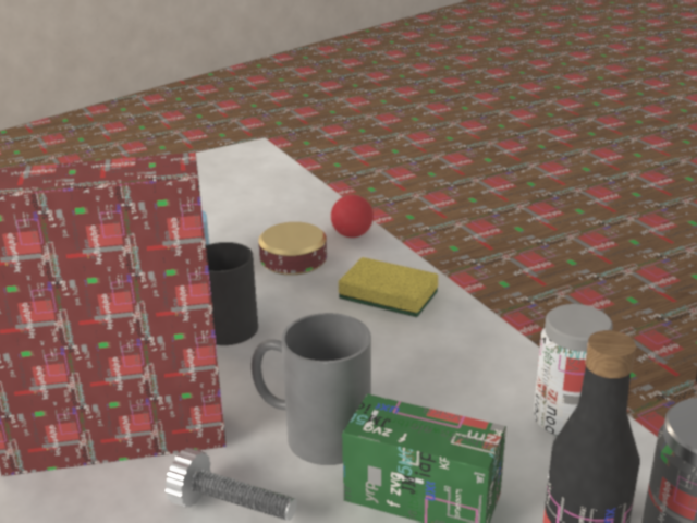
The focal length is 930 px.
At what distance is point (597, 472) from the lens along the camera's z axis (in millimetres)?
623

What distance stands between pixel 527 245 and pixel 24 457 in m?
2.140

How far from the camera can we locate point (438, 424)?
0.778 m

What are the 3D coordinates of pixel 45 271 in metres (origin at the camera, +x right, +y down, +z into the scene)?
(-0.244, 0.008, 0.751)

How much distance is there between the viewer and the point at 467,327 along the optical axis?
3.417ft

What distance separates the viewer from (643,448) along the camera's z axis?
861mm

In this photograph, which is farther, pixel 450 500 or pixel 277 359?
pixel 277 359

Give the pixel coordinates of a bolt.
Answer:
[199, 482]

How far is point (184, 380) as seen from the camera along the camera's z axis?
2.711 ft

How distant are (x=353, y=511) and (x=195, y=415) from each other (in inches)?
6.63

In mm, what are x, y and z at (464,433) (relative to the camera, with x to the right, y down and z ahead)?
(95, 141, 768)

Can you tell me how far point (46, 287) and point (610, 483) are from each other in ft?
1.505

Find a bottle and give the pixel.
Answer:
[597, 441]

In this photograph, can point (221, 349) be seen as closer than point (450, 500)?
No

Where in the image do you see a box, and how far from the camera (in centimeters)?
[423,462], 75.1 centimeters

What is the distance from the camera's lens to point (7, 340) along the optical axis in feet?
2.541

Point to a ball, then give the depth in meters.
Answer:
(352, 216), 1.196 meters

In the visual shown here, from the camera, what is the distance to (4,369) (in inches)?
31.00

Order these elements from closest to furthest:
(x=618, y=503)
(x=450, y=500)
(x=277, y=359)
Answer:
(x=618, y=503), (x=450, y=500), (x=277, y=359)

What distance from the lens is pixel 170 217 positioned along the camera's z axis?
0.748 m

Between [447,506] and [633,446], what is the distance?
0.188 metres
